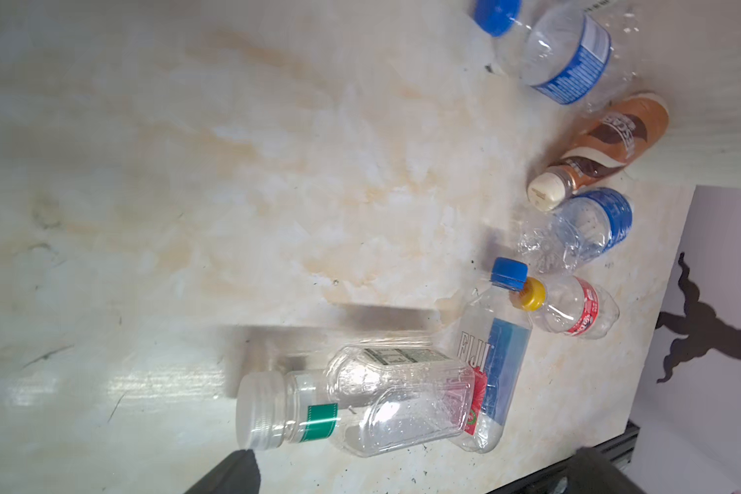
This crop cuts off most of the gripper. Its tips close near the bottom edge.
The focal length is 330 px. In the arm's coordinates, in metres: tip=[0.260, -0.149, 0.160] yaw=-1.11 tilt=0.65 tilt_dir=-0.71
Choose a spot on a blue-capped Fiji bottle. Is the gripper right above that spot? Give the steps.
Blue-capped Fiji bottle: at (493, 359)
Where the gripper would land: (274, 318)
Offset right in the picture ≈ 0.160 m
Offset up in the picture ≈ -0.051 m
Picture right, in the arm's axes = (cos(yaw), sin(yaw)) = (cos(-1.11), sin(-1.11)) = (0.445, -0.896)
Picture up, in the arm's axes = (-sin(yaw), cos(yaw)) = (0.896, 0.445)
Move = offset right · picture right + offset up · picture up = 0.160 · (0.445, -0.896) + (-0.051) · (0.896, 0.445) = (0.026, -0.166) m
New position = tip + move = (0.260, -0.149) + (0.026, -0.166) = (0.286, -0.315) m
Distance to move = √(0.026² + (-0.166)²) = 0.168 m
Lined up (within 0.02 m)? 0.168 ≥ 0.02, so no
